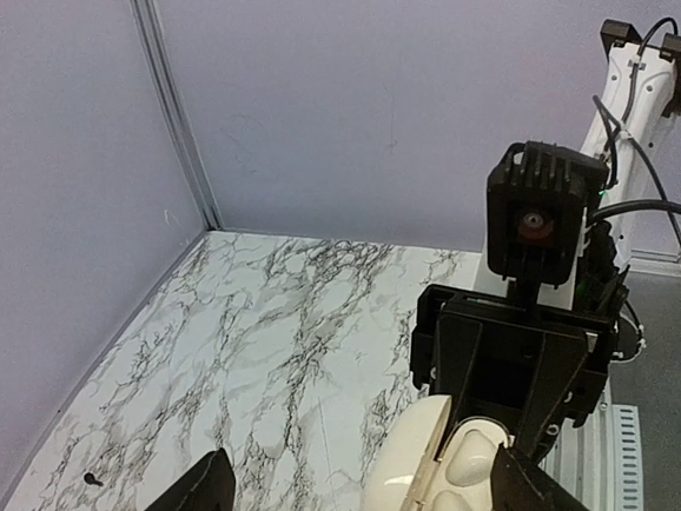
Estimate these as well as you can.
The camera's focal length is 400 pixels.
Operator: Figure out the depth difference between pixel (311, 190) and the closer pixel (396, 30)
Robot: 24.6 cm.
Operator: Which is closest to the camera between pixel (557, 58) and pixel (131, 314)?
Robot: Pixel (557, 58).
Operator: distance from camera to pixel (323, 407)?
Robot: 48.6 cm.
Operator: What depth does the camera see pixel (477, 287) at?
Robot: 19.4 cm.
Operator: Compute the depth of pixel (434, 156) in camera coordinates.
Robot: 65.4 cm.
